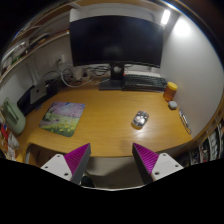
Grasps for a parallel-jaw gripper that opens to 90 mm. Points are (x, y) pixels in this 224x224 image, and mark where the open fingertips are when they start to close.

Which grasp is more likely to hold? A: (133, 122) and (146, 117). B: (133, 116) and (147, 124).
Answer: B

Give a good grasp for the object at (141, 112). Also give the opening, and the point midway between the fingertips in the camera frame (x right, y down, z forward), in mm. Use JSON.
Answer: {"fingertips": [[133, 115], [147, 124]], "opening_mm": 79, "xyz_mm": [136, 39, 406]}

